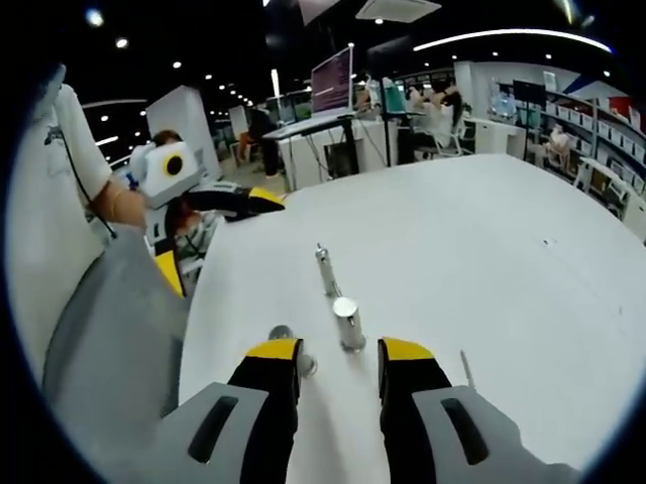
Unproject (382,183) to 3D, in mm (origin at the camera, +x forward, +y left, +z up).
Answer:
(519, -124, 160)

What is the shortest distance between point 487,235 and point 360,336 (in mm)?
273

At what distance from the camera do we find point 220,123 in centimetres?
403.3

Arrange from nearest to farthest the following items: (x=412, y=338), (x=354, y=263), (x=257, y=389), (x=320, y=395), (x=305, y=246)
(x=257, y=389), (x=320, y=395), (x=412, y=338), (x=354, y=263), (x=305, y=246)

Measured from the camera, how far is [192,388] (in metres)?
0.159

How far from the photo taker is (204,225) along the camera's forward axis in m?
0.778

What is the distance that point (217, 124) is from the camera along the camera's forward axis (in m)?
3.948

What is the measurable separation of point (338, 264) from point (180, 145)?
264 mm

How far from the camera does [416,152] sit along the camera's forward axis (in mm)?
2134

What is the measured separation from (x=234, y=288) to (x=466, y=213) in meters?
0.426

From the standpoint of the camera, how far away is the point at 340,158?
222.6 cm

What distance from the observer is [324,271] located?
0.748 ft

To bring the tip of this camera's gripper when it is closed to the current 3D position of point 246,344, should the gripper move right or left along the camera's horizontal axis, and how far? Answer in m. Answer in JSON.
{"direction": "left", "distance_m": 0.102}

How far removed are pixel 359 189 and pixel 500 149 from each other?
330.9cm

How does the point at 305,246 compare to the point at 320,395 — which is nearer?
the point at 320,395

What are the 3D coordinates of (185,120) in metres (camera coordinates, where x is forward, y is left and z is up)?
(2.778, 2.797, 2.369)

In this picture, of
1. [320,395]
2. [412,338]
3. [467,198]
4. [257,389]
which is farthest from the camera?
[467,198]

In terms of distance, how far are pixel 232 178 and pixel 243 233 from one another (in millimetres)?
4260

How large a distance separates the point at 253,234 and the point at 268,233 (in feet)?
0.119

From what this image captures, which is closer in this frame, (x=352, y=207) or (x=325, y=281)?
(x=325, y=281)

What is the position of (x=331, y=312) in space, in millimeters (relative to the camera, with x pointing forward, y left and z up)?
(234, 2, -75)

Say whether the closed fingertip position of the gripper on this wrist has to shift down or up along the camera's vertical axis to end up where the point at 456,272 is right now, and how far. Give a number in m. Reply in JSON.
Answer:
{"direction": "up", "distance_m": 0.027}

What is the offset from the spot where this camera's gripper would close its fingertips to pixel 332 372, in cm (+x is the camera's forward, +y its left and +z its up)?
(4.9, 0.5, -5.6)

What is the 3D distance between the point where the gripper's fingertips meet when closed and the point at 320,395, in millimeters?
80

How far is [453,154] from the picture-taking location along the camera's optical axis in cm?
187.5

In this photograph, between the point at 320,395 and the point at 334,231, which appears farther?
the point at 334,231

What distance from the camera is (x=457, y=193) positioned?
0.420 m
